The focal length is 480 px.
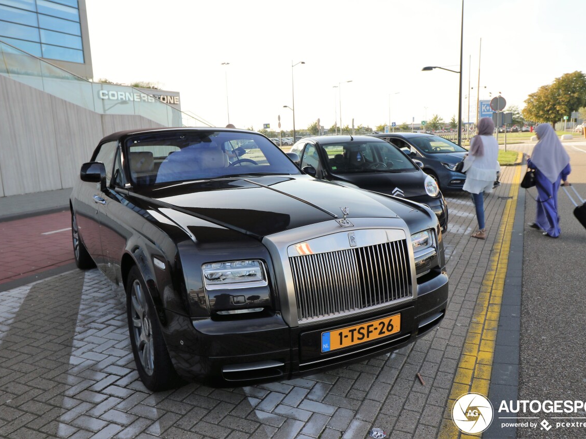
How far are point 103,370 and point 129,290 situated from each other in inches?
26.8

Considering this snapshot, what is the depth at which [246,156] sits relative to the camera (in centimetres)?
443

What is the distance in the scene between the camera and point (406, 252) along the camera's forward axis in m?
2.95

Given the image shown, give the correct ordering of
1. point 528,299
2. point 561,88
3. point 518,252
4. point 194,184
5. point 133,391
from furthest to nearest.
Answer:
1. point 561,88
2. point 518,252
3. point 528,299
4. point 194,184
5. point 133,391

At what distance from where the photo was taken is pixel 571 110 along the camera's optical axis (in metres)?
68.1

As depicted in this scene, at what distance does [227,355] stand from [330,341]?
1.89ft

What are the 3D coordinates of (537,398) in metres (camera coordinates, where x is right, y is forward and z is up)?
(1.53, 3.04, -1.12)

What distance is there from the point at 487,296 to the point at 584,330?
1.01m

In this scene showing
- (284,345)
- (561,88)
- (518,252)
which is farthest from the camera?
(561,88)

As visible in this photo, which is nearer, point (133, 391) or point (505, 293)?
point (133, 391)

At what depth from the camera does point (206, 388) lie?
3.22 metres

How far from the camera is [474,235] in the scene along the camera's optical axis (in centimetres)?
745

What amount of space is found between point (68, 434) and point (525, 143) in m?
48.0

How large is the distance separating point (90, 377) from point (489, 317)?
11.1 feet

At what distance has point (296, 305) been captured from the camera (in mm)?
2581

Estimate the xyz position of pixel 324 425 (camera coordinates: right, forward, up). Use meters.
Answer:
(0.18, 2.76, -1.19)

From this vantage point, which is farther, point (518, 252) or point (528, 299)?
point (518, 252)

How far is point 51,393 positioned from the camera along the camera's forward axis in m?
3.19

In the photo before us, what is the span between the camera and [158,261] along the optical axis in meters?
2.75

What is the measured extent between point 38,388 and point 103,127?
16.0m

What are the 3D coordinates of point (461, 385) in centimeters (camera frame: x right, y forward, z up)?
(112, 320, -110)

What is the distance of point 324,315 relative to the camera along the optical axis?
2661 millimetres

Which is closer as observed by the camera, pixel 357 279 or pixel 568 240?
pixel 357 279
